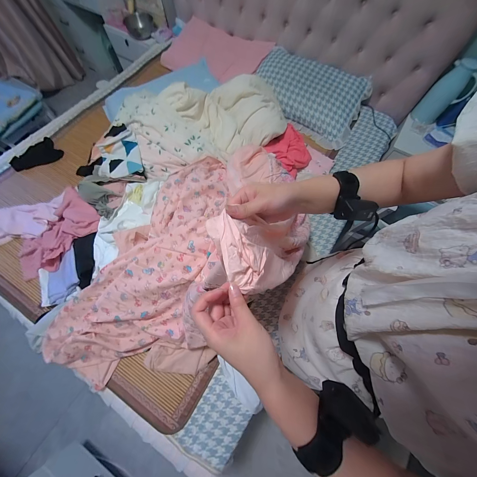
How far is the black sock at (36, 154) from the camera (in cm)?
116.8
